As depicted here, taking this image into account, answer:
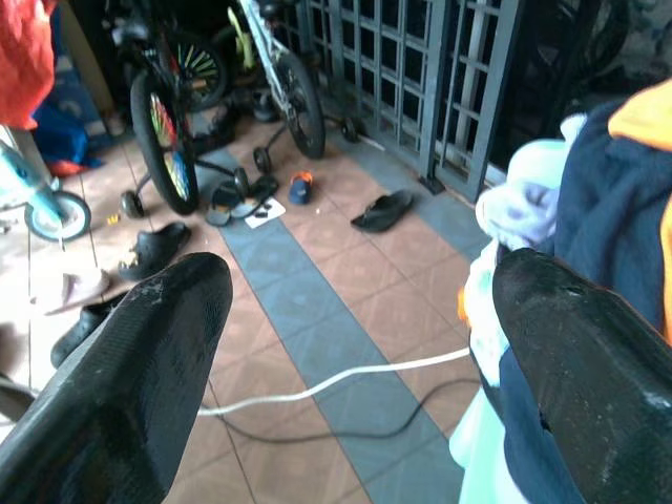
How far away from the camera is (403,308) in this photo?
104.2cm

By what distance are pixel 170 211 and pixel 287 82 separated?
575mm

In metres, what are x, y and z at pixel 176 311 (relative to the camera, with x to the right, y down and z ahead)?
(-0.027, 0.010, 0.071)

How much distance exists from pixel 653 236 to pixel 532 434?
0.387 feet

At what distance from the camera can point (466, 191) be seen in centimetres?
124.1

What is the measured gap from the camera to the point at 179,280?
0.255ft

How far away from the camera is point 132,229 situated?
1.325 metres

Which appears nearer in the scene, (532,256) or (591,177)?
(532,256)

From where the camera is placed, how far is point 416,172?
1389 millimetres

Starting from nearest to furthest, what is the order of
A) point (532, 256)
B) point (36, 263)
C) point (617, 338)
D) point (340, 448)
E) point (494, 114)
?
point (617, 338), point (532, 256), point (340, 448), point (494, 114), point (36, 263)

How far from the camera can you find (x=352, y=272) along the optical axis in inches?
44.43

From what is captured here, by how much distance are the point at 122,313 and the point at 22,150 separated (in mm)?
1712

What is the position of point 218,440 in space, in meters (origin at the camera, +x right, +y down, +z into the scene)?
(-0.243, 0.384, 0.861)

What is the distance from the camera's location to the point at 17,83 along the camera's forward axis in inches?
51.99

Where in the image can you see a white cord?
(337, 379)

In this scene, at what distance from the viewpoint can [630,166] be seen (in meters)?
0.224

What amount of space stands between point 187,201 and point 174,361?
51.82 inches

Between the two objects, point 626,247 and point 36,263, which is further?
point 36,263
